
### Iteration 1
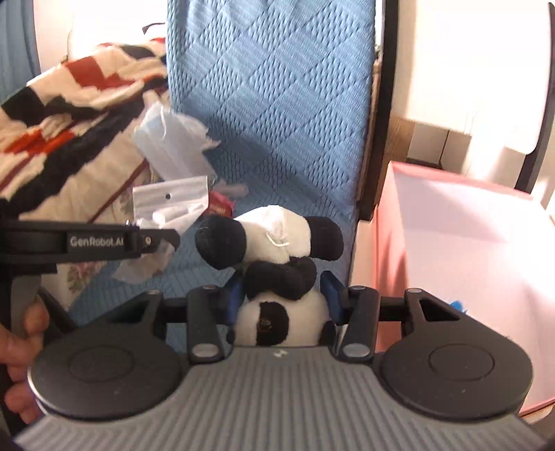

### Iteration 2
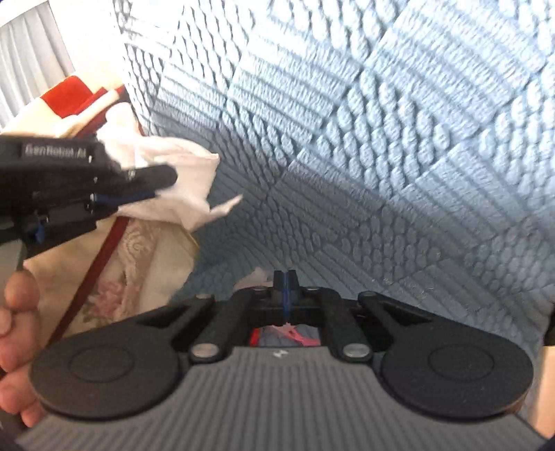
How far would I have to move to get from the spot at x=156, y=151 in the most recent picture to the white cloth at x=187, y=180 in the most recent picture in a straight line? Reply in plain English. Straight-line distance, the spot at x=156, y=151 in the most recent picture to the white cloth at x=187, y=180 in the most recent picture: 3.4 cm.
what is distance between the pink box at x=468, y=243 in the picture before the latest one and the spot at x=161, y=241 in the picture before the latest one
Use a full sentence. The vector from the pink box at x=468, y=243 in the picture before the latest one to the spot at x=161, y=241 in the picture before the latest one has a length of 46.5 cm.
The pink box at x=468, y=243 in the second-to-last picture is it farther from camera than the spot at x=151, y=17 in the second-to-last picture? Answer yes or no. No.
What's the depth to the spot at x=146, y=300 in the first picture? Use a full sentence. Along the camera's viewing axis, the spot at x=146, y=300 in the first picture is 7.8 cm out.
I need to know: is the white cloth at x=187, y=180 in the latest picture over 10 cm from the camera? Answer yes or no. Yes.
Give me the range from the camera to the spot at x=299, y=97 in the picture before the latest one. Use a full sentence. From where the picture was taken, the spot at x=299, y=97 in the picture before the latest one is about 36.4 cm away.
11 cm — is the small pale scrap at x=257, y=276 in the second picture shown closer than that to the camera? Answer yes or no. No.
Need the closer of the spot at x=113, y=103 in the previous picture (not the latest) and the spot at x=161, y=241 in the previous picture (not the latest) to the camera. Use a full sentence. From the camera's viewpoint, the closer of the spot at x=113, y=103 in the previous picture (not the latest) and the spot at x=161, y=241 in the previous picture (not the latest) is the spot at x=161, y=241 in the previous picture (not the latest).
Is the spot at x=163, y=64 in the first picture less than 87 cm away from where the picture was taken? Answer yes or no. Yes.
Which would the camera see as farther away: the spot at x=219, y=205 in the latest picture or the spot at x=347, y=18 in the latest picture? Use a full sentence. Comparing how far the spot at x=219, y=205 in the latest picture and the spot at x=347, y=18 in the latest picture are from the camera, the farther is the spot at x=219, y=205 in the latest picture.
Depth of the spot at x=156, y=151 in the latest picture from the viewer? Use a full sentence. The camera sees the spot at x=156, y=151 in the latest picture at a depth of 17.1 cm.
